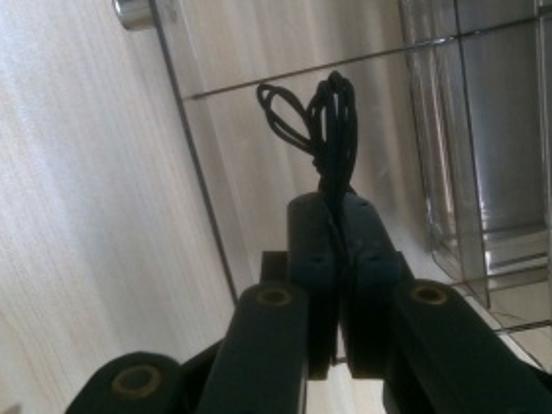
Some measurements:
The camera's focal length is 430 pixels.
How far does the knob seen at <128, 2> lie from the point of view of this shot? -> 5.7 in or so.
Where along the depth axis is the open drawer seen at <285, 44>, counting from the camera? -> Estimated at 5.8 in.
Please tell me the depth of the point at <148, 53> as seen from the camera. -> Around 5.9 in.
